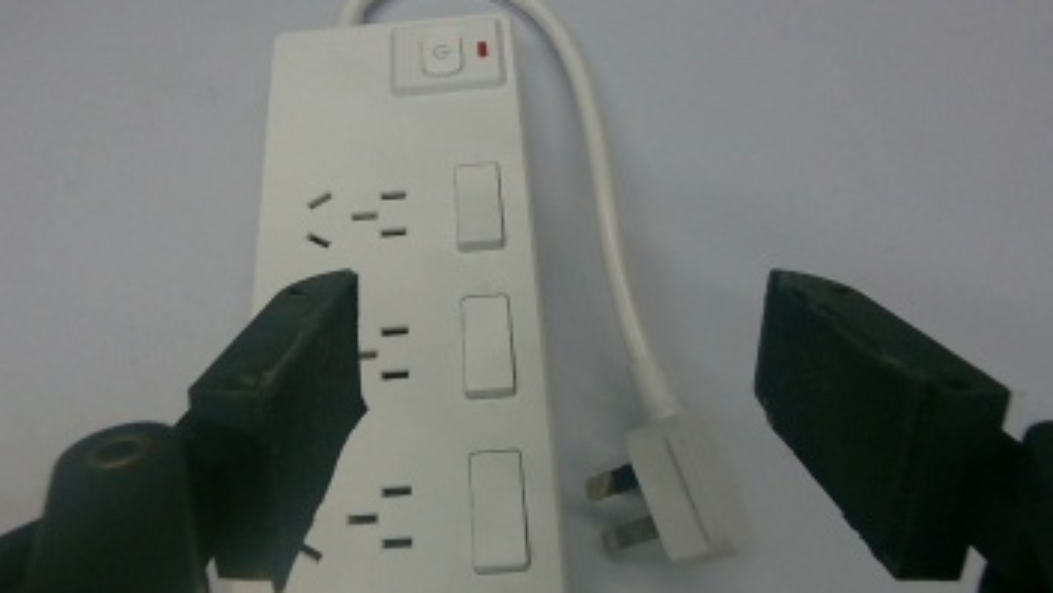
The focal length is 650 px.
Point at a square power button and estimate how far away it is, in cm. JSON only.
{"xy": [445, 55], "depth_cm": 22.2}
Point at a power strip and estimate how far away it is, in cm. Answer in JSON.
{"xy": [392, 204], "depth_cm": 20.3}
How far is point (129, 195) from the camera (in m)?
0.24
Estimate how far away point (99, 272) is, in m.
0.23
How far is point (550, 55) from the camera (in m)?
0.25
